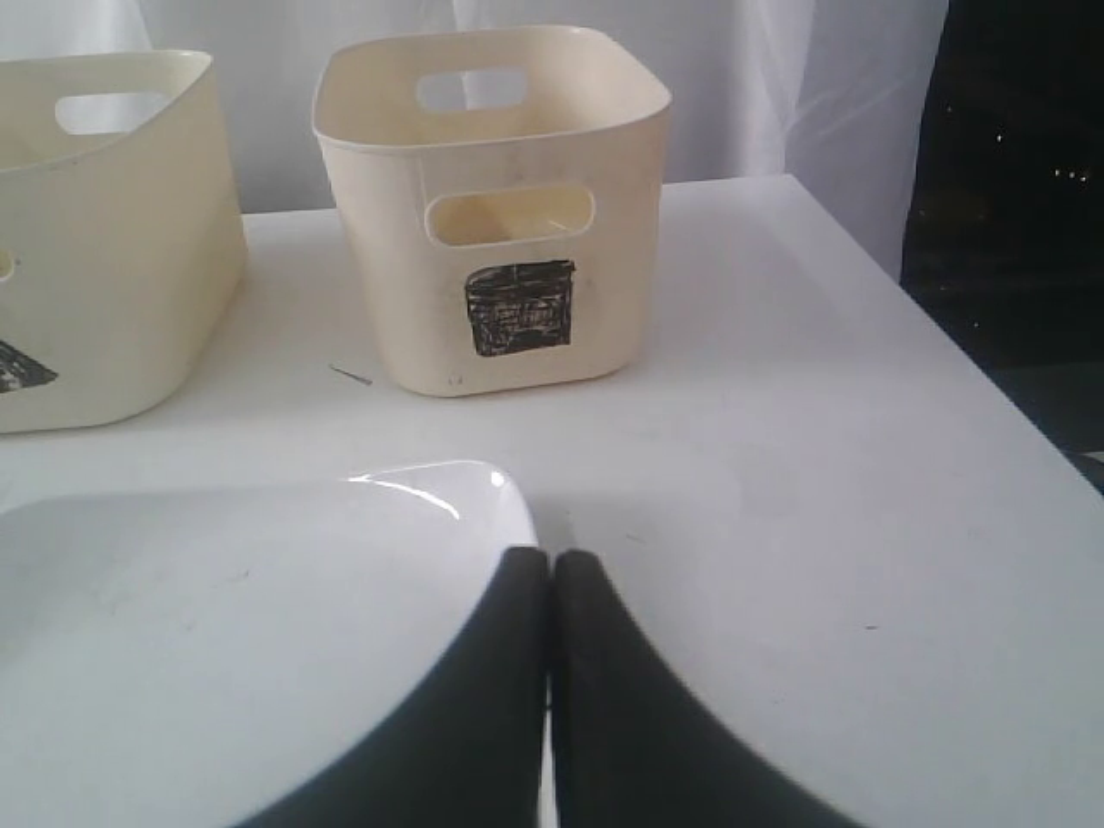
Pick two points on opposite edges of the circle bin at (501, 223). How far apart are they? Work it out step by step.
Physical span ≈ 15.1 cm
Edge pixels: (344, 224), (660, 195)
Apparent span = √((660 - 344)² + (224 - 195)²) = 317 px
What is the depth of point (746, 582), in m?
0.339
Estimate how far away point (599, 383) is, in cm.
46.7
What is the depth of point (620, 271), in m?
0.424
